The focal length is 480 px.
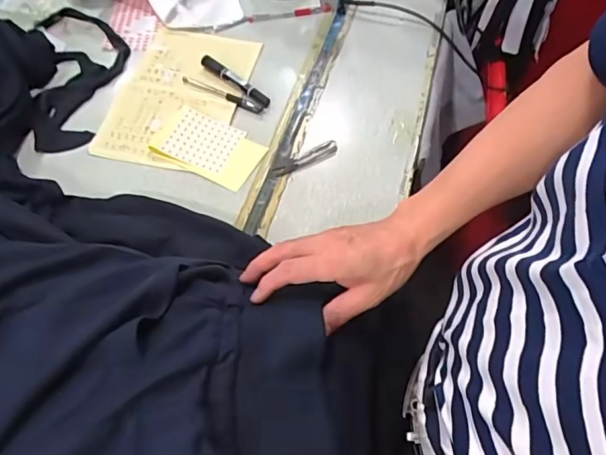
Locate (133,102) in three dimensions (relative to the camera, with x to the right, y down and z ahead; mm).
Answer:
(-263, -195, 741)

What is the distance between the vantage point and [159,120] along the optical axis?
0.723 meters

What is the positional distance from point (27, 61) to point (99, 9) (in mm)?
176

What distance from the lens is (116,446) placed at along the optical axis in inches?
12.41

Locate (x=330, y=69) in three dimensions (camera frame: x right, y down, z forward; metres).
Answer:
(0.046, -0.265, 0.796)

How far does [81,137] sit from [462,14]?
738mm

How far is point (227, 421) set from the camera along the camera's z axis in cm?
34.3

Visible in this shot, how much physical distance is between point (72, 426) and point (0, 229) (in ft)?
0.890

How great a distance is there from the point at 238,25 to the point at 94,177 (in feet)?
1.227

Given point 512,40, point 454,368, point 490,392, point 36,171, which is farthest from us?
point 512,40

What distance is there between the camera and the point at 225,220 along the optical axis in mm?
626

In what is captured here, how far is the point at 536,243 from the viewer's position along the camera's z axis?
305 mm

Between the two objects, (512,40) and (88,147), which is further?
(512,40)

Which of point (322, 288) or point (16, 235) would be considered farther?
point (16, 235)

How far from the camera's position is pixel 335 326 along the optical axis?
1.395 ft

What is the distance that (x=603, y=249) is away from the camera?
0.212m

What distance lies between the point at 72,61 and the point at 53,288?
546mm

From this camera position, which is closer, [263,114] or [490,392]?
[490,392]

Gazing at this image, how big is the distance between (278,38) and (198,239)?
0.421 metres

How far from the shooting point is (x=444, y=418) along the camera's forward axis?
338 mm

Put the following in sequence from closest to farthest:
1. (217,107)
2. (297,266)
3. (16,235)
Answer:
1. (297,266)
2. (16,235)
3. (217,107)

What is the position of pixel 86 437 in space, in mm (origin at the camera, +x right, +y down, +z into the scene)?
(-142, 138, 313)

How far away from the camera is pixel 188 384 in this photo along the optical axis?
0.343m
